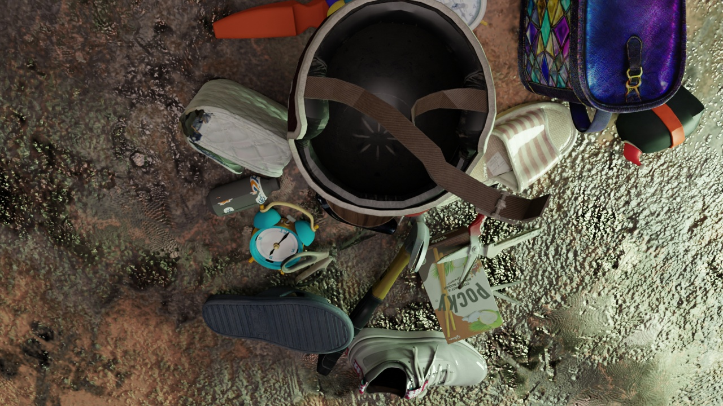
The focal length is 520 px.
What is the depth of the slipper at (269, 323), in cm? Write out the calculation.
Edges: (206, 301), (354, 332)
True size across the line of sight: about 25.2 cm
Apparent size = sqrt((354 - 206)^2 + (332 - 301)^2) = 151 px
Depth = focal length * true size / apparent size = 520 * 25.2 / 151 = 86.8 cm
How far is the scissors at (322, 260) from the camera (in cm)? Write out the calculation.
Edges: (285, 273), (370, 231)
True size across the line of sight: about 15.2 cm
Apparent size = sqrt((370 - 285)^2 + (273 - 231)^2) = 95 px
Depth = focal length * true size / apparent size = 520 * 15.2 / 95 = 83.2 cm
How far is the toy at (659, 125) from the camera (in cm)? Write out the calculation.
Edges: (622, 141), (703, 104)
True size across the line of sight: about 12.9 cm
Apparent size = sqrt((703 - 622)^2 + (141 - 104)^2) = 89 px
Depth = focal length * true size / apparent size = 520 * 12.9 / 89 = 75.4 cm
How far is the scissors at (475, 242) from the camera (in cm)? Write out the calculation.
Edges: (442, 265), (541, 196)
True size across the line of sight: about 19.5 cm
Apparent size = sqrt((541 - 442)^2 + (265 - 196)^2) = 121 px
Depth = focal length * true size / apparent size = 520 * 19.5 / 121 = 83.8 cm
